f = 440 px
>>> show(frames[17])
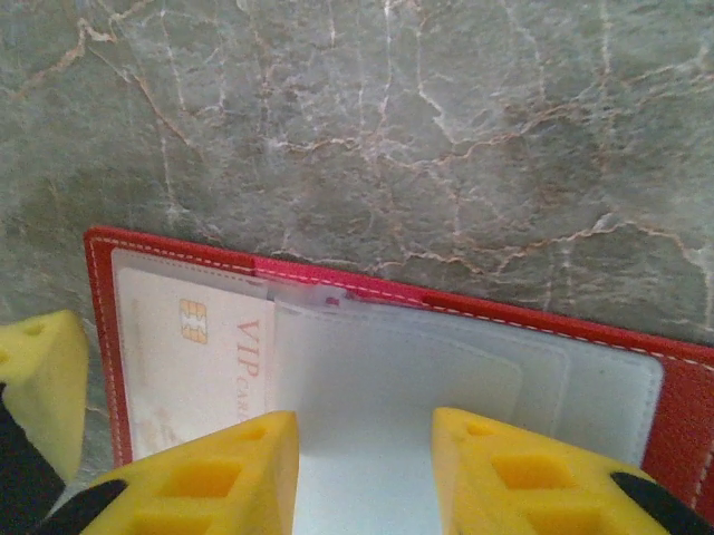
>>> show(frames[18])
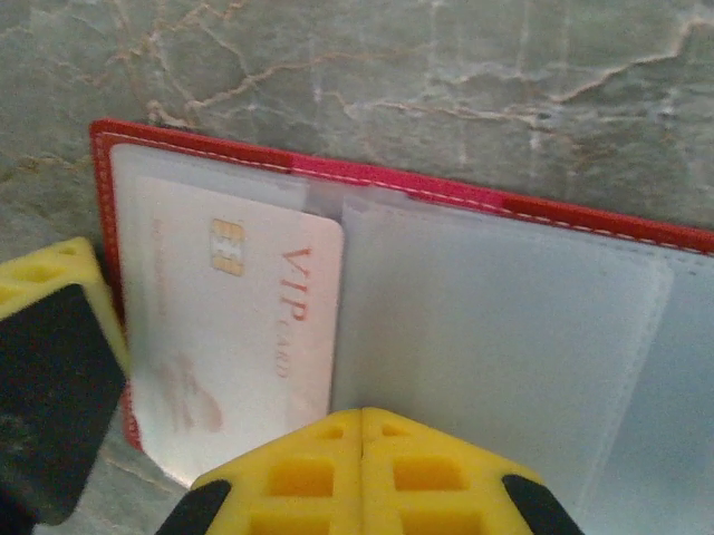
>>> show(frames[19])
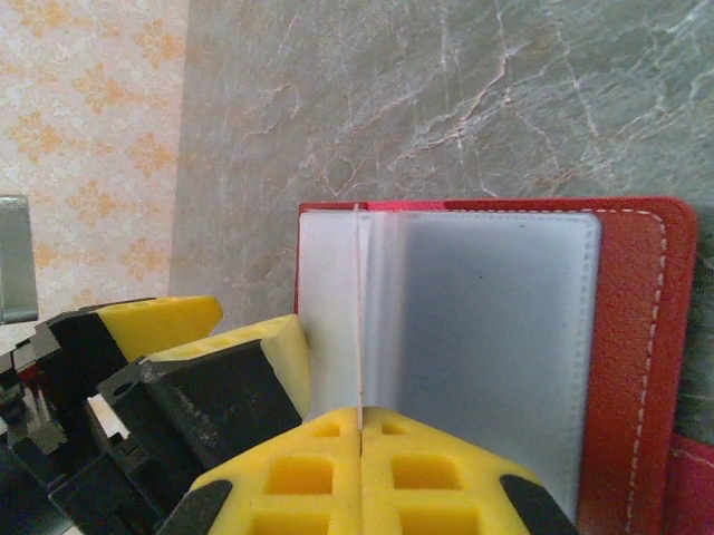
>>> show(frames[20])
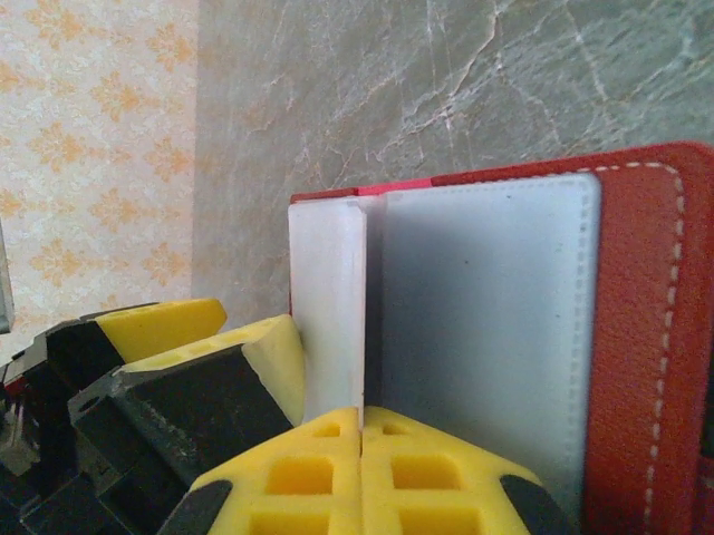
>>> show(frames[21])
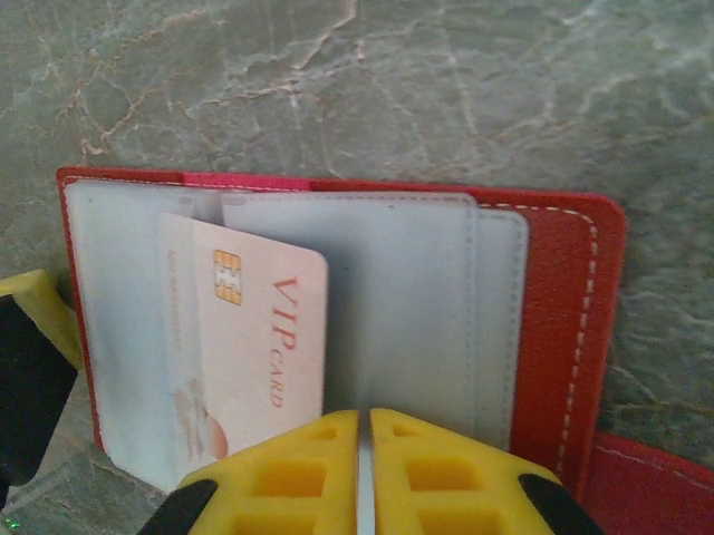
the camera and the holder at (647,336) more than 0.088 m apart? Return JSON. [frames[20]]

{"estimate": false}

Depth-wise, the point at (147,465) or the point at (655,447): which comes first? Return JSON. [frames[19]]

{"estimate": "point at (655,447)"}

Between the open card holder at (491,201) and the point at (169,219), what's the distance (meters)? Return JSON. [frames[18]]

{"estimate_m": 0.078}

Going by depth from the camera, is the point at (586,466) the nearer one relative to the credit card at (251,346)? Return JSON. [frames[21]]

{"estimate": true}

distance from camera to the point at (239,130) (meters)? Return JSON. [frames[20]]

{"estimate_m": 0.325}

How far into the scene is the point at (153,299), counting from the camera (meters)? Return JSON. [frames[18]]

{"estimate_m": 0.119}

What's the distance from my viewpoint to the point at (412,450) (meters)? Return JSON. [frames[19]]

{"estimate_m": 0.071}

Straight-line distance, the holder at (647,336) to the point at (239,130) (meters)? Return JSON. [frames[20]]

{"estimate_m": 0.319}

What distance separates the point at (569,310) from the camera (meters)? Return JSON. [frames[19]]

{"estimate_m": 0.086}

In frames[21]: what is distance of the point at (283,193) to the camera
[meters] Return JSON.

{"estimate_m": 0.098}

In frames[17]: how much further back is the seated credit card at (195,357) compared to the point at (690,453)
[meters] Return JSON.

{"estimate_m": 0.045}

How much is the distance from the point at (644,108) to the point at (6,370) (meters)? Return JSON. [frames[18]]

{"estimate_m": 0.118}

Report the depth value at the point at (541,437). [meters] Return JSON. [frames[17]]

{"estimate_m": 0.075}

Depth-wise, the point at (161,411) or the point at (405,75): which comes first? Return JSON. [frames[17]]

{"estimate": "point at (405,75)"}

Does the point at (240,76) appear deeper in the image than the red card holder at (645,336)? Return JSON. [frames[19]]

{"estimate": true}

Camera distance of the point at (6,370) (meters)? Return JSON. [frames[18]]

{"estimate_m": 0.081}

